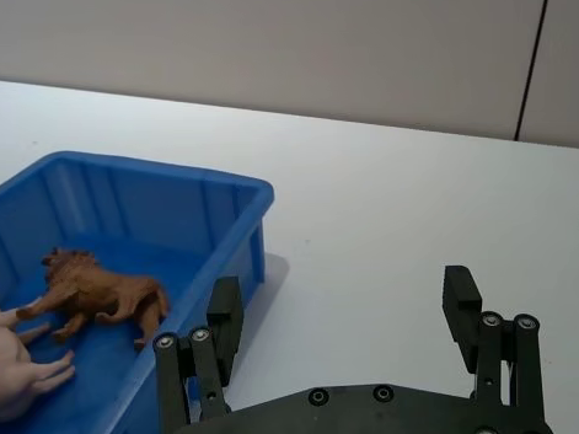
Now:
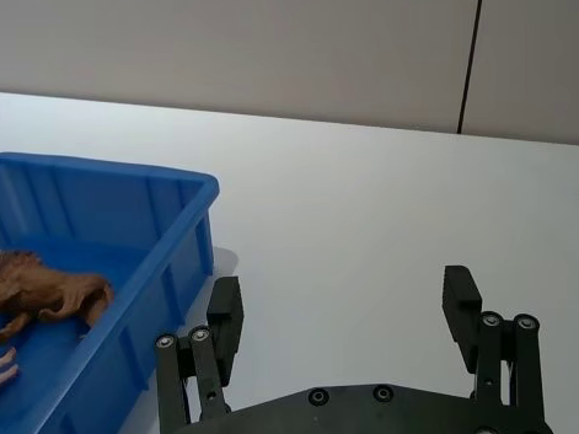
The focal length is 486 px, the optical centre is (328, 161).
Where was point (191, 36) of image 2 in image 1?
[243, 36]
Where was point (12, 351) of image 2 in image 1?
[70, 354]
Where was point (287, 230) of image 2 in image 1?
[339, 238]
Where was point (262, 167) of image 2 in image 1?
[313, 171]
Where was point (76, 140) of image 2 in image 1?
[130, 139]
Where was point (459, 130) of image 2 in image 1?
[516, 137]
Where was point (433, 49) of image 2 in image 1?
[493, 52]
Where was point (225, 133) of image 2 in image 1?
[276, 135]
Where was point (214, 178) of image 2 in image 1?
[269, 185]
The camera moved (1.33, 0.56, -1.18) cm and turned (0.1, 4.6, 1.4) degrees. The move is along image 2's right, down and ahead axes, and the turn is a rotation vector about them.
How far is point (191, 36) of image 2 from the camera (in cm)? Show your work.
Match in image 1: (243, 36)
Lens distortion: small
Corrected for the turn = (243, 36) rotated by (-0.1, -4.6, -1.4) degrees = (199, 37)
Shift in x = 199 − 191 = 8 px, too small to triangulate
Estimated depth ≈ 55.5 cm
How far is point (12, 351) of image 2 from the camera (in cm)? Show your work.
Match in image 1: (70, 354)
Lens distortion: small
Corrected for the turn = (70, 354) rotated by (-0.1, -4.6, -1.4) degrees = (23, 371)
Shift in y = 371 − 351 = 20 px
Pixels from centre = 371 − 161 = 210 px
Depth = (focal length × move down − pixels from centre × move ahead) ÷ shift = (486 × 0.56 − 210 × (-1.18)) ÷ 20 = (272.16 − (-247.8)) ÷ 20 = 519.96 ÷ 20 = 26.0 cm
